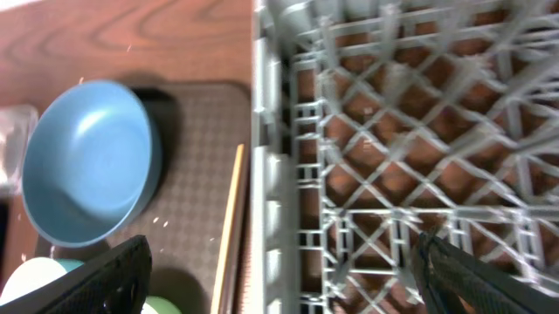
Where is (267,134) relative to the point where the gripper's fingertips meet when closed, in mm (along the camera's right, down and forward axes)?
(-7, -52, 142)

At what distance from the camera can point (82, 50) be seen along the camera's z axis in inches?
17.59

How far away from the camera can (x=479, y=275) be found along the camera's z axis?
6.4 centimetres

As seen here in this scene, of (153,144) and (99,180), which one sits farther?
(99,180)

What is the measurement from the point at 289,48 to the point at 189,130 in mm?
159

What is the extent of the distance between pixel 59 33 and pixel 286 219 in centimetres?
50.1

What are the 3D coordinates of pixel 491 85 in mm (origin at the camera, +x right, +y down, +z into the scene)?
(200, -66, 262)

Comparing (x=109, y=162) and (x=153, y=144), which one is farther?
(x=109, y=162)

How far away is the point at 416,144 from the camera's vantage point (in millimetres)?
276

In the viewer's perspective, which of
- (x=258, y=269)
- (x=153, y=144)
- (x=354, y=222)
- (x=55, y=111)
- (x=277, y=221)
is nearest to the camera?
(x=258, y=269)

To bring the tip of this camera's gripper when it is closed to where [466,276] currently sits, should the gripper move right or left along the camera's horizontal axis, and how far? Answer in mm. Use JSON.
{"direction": "right", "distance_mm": 45}

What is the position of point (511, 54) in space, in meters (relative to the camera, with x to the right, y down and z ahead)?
(0.219, -0.095, 0.262)

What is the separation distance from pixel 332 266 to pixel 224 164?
0.537 ft

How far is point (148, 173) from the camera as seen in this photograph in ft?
1.036

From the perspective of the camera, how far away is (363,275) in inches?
10.43

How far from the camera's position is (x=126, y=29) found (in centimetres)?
42.7

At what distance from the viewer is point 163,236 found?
0.344 m

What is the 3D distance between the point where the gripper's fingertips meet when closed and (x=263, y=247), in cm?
11.9

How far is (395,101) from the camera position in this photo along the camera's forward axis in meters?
0.286

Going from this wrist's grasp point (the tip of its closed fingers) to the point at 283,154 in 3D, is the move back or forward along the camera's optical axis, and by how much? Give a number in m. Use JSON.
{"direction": "forward", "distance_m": 0.173}

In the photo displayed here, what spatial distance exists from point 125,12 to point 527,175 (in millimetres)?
543

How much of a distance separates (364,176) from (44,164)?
1.358 feet

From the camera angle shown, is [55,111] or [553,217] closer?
[553,217]

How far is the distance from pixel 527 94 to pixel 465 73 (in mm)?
52

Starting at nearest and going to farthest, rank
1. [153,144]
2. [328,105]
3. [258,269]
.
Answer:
[258,269], [328,105], [153,144]

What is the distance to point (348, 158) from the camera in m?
0.294

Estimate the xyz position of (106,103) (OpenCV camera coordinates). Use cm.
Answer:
(-22.9, -7.1, 38.0)
